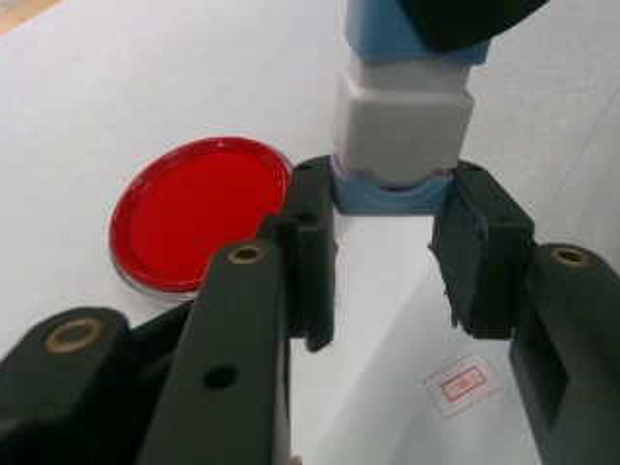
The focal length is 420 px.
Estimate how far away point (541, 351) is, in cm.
7.9
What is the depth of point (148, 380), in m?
0.066
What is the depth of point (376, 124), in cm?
8.8
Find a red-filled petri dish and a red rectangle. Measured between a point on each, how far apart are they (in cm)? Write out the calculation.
Red-filled petri dish: at (194, 204), depth ≈ 17.2 cm
Red rectangle: at (469, 380), depth ≈ 13.3 cm
Difference in the image plane ≈ 11.8 cm
Depth difference = 17.2 - 13.3 = 3.9 cm
Distance = √(difference in the image plane² + depth difference²) = √(11.8² + 3.9²) = 12.4 cm
